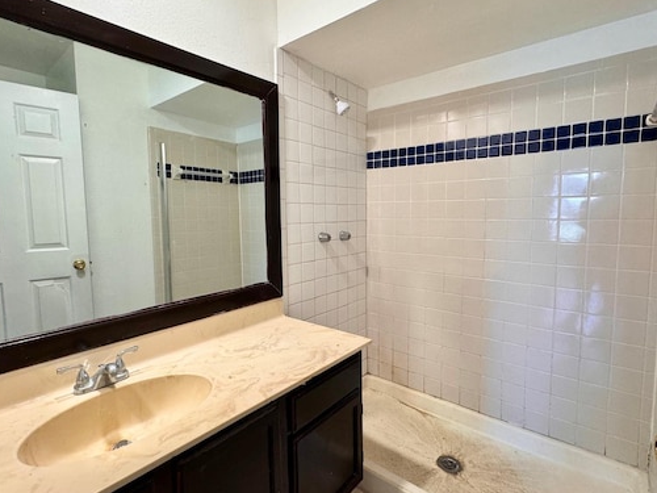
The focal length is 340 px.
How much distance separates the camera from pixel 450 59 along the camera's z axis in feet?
6.03

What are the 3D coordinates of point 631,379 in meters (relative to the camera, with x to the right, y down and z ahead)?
(1.37, 0.60, 1.60)

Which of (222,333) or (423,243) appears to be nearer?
(222,333)

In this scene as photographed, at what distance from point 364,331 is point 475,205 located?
111cm

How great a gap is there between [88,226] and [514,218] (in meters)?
1.92

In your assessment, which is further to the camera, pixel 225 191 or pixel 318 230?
pixel 318 230

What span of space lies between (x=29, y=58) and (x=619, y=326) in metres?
2.47

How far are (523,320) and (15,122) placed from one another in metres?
2.25

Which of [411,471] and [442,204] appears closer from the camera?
[411,471]

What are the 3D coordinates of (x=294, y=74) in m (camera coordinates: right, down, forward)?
(-0.17, -0.89, 1.75)

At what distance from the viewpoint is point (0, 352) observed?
36.7 inches

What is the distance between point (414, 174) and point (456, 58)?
25.7 inches

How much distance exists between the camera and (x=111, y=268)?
121 cm

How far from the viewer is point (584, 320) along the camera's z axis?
5.50 ft

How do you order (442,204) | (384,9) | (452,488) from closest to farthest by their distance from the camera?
(384,9) → (452,488) → (442,204)

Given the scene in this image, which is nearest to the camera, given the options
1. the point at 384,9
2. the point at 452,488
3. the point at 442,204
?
the point at 384,9

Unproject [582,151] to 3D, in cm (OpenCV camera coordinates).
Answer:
(118, -44, 161)

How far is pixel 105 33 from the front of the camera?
3.61 ft

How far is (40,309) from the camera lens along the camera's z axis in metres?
1.03

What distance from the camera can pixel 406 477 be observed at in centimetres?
168

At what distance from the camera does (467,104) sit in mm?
1929

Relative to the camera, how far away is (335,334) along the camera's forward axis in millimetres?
1470

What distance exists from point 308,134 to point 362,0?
26.4 inches
